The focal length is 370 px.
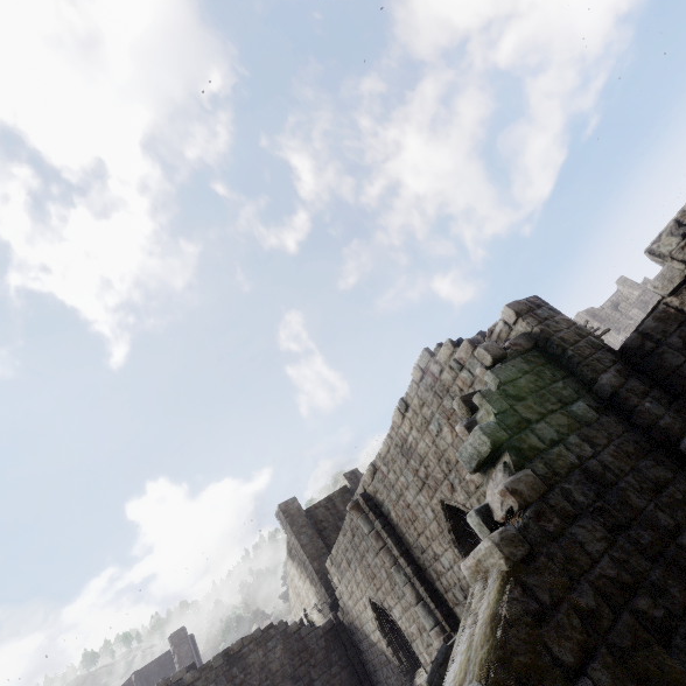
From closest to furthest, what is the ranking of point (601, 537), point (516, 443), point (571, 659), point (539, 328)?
point (571, 659) < point (601, 537) < point (516, 443) < point (539, 328)

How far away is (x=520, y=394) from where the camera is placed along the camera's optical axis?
6191mm

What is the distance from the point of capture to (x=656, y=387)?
21.8 feet

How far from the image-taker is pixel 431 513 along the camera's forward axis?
459 inches

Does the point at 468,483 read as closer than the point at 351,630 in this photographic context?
Yes

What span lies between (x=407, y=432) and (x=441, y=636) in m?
6.52

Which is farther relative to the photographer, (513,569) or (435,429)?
(435,429)

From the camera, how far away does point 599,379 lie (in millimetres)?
6535

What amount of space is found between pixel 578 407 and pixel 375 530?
10.0 m

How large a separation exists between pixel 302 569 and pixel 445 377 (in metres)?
19.5

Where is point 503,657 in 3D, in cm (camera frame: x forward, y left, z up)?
(334, -146, -284)

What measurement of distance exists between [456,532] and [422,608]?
3.45m

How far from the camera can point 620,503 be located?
16.2 feet

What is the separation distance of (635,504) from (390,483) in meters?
8.97

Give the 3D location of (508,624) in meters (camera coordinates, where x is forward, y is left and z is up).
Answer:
(3.57, -1.60, -2.73)

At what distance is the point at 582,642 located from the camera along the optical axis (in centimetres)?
355

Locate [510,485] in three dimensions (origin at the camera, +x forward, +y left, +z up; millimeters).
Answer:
(4762, -2175, -1854)

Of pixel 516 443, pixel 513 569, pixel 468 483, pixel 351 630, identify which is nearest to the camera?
pixel 513 569

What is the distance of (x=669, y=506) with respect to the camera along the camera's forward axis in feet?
16.5

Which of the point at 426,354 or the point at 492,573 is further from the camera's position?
the point at 426,354

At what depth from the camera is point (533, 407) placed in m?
6.01

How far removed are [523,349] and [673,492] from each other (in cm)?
303

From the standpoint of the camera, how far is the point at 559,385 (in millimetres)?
6579
